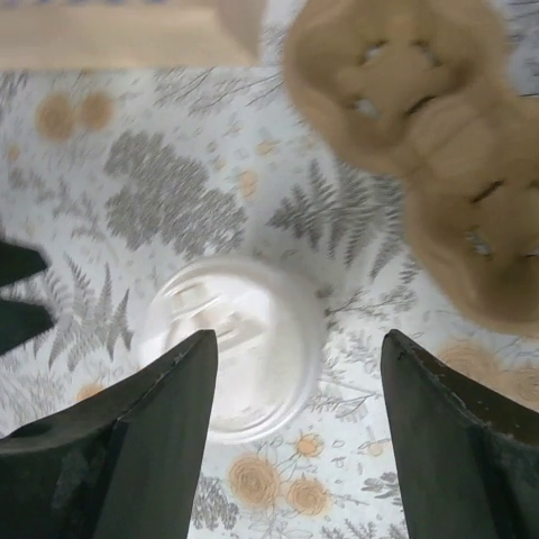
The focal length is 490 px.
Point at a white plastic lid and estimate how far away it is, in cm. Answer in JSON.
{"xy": [230, 297], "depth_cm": 21.9}
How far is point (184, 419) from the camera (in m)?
0.111
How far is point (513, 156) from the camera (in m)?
0.263
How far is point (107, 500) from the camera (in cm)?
6.8
